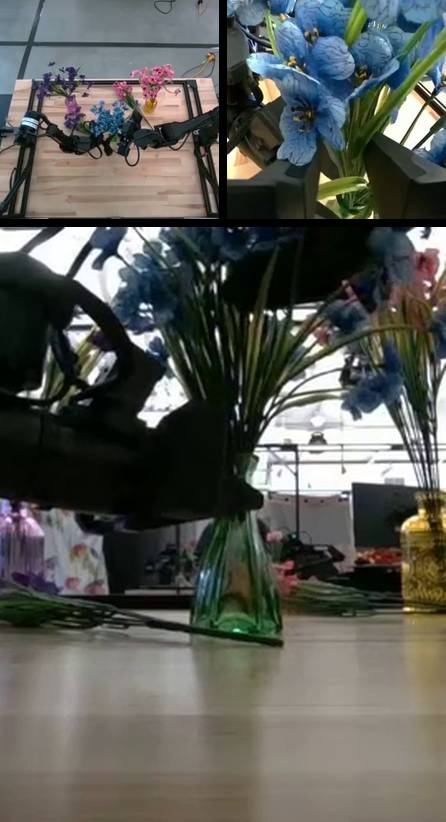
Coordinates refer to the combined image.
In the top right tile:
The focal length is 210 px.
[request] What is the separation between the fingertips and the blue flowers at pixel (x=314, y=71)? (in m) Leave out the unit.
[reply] 0.042
